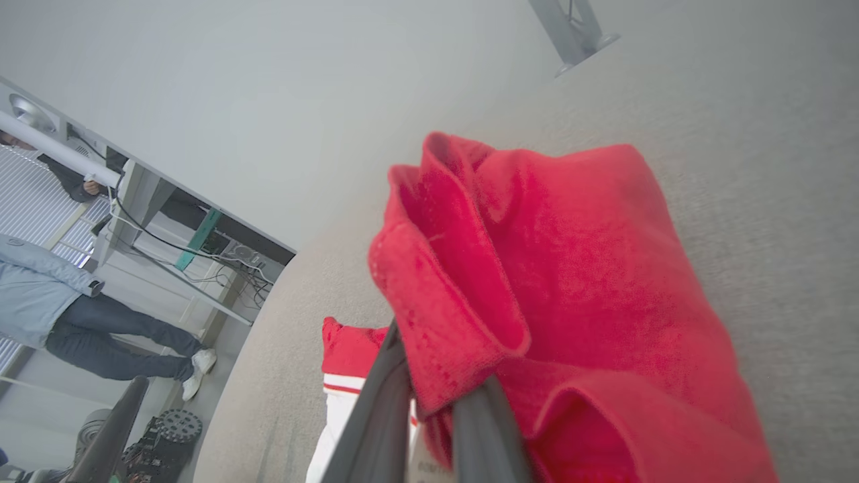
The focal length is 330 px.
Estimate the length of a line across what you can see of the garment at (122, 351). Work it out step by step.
Physical size ≈ 34.9 cm
Edges: (110, 378), (140, 312)
Size in the image = sqrt((140 - 110)^2 + (378 - 312)^2) = 72 px
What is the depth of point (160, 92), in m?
0.696
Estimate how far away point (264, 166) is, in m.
0.833
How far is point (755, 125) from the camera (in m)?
0.162
